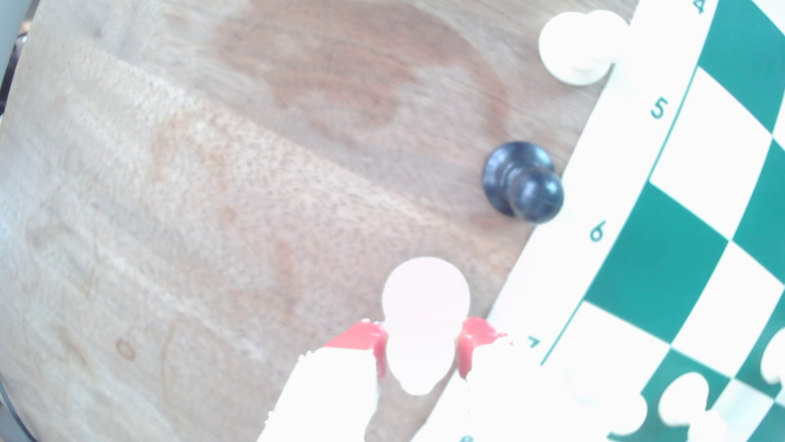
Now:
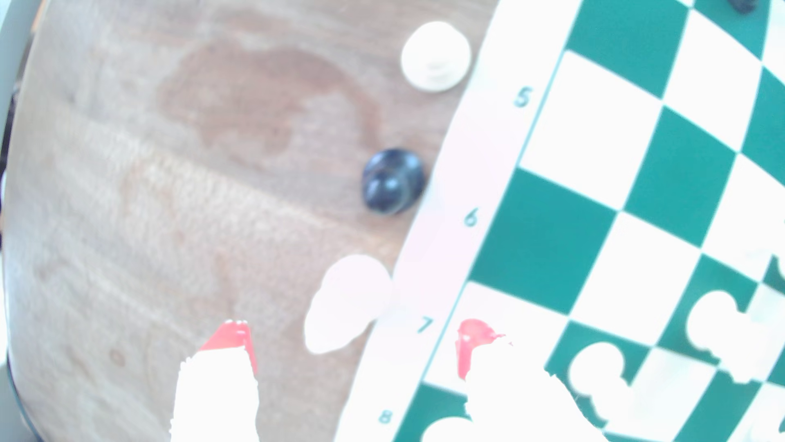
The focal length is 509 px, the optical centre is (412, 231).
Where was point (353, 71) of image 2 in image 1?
[485, 42]
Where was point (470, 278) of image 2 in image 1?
[586, 298]
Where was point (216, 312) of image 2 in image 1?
[269, 311]
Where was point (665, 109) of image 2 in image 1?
[773, 143]
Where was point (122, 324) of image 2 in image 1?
[137, 312]
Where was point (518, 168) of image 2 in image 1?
[648, 183]
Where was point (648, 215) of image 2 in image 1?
[751, 248]
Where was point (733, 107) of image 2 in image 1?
out of view
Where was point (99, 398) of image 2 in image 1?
[98, 391]
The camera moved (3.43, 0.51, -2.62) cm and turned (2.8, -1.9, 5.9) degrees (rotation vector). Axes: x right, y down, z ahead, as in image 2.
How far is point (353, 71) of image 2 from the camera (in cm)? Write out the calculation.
Match in image 1: (485, 42)
Lens distortion: too large to triangulate
Depth ≈ 14.2 cm
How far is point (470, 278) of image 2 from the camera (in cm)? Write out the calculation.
Match in image 1: (586, 298)
Lens distortion: too large to triangulate
Depth ≈ 15.3 cm
